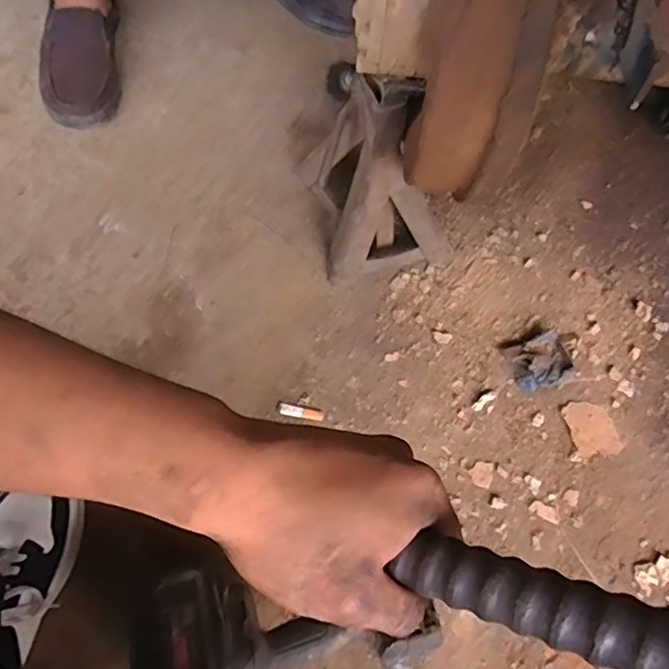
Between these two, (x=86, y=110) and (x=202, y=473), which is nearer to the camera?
(x=202, y=473)

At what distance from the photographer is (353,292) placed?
759mm

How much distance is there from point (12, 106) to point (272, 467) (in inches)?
31.78

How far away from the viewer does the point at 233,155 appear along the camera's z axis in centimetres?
82.5

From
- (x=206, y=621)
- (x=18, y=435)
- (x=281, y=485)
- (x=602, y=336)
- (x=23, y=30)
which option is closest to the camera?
(x=18, y=435)

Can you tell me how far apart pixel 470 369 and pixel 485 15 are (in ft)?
1.381

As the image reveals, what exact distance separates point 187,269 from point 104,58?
31.1 centimetres

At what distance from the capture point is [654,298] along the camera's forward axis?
30.59 inches

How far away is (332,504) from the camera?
0.745 ft

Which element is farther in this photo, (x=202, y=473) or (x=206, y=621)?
(x=206, y=621)

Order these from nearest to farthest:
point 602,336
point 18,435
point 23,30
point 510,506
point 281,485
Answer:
point 18,435, point 281,485, point 510,506, point 602,336, point 23,30

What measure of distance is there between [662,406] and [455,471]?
271 millimetres

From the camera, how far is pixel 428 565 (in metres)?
0.228

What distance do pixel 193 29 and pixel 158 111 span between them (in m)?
0.166

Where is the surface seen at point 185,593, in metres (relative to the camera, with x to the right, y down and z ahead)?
(-0.135, 0.236, 0.548)

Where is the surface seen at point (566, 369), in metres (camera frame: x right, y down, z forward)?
(0.272, 0.041, 0.703)

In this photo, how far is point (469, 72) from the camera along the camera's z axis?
419mm

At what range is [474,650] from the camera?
60.8 cm

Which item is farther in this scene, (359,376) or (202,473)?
(359,376)

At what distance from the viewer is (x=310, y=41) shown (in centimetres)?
89.7

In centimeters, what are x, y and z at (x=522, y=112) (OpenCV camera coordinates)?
(13.2, -15.6, 42.2)

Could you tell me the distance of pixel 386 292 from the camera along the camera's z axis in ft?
2.493

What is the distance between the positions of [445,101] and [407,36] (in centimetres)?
9.5
